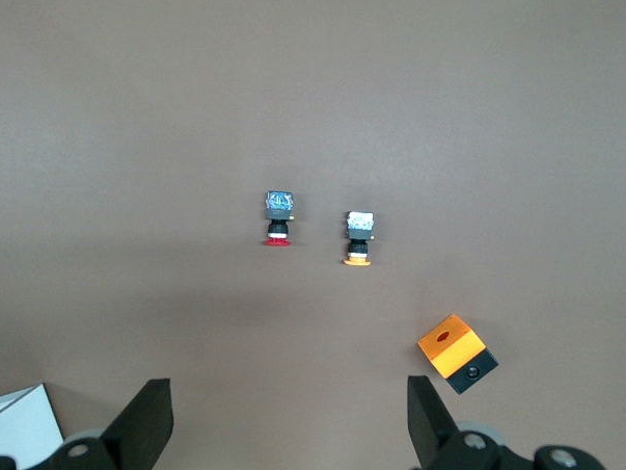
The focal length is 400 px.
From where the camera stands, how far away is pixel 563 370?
62.3 centimetres

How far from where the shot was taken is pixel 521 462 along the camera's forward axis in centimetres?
10.3

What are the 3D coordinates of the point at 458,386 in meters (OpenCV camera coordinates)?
(0.200, 0.208, 0.548)

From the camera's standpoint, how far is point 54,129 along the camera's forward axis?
1.920 ft

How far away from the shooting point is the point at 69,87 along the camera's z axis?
579mm

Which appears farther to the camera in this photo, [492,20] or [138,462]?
[492,20]

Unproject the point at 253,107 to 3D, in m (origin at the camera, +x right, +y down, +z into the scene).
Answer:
(-0.085, -0.184, 0.582)

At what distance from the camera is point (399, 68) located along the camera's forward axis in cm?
57.5

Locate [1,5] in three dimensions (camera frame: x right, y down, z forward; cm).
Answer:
(-43.7, -32.1, 56.6)

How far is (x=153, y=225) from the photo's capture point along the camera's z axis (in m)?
0.601

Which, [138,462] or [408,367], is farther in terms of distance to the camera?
[408,367]

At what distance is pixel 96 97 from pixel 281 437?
1.929 feet

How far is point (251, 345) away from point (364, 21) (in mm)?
505

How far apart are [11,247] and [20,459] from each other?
0.296 metres

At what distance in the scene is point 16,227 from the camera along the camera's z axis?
600 millimetres

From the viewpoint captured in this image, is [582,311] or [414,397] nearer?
[414,397]

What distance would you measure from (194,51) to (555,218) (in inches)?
23.05

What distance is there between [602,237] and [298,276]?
46.5cm

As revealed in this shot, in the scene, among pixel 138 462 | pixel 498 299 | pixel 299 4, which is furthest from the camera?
pixel 498 299

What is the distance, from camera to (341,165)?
1.938 feet

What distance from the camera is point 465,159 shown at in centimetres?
59.0

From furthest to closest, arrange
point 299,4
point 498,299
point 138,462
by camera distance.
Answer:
point 498,299
point 299,4
point 138,462

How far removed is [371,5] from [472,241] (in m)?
0.372
